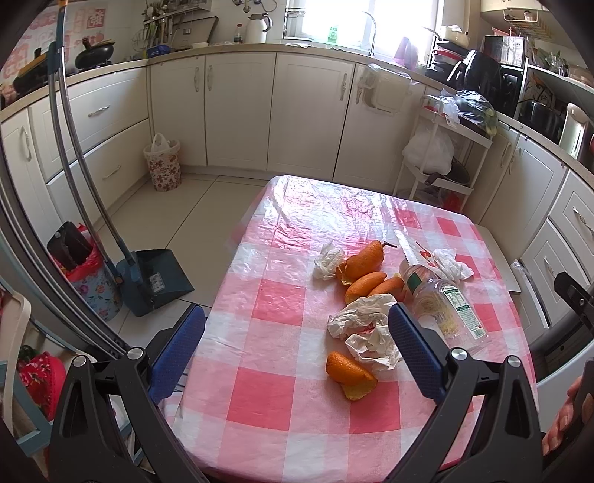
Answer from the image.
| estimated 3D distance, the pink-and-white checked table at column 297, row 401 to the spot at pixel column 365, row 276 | 16.8 centimetres. |
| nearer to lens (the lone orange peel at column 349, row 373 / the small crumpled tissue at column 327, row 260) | The lone orange peel. |
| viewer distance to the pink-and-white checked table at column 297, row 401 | 17.1 centimetres. |
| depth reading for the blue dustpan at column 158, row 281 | 70.6 centimetres. |
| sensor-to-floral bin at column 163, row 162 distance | 102.1 centimetres. |
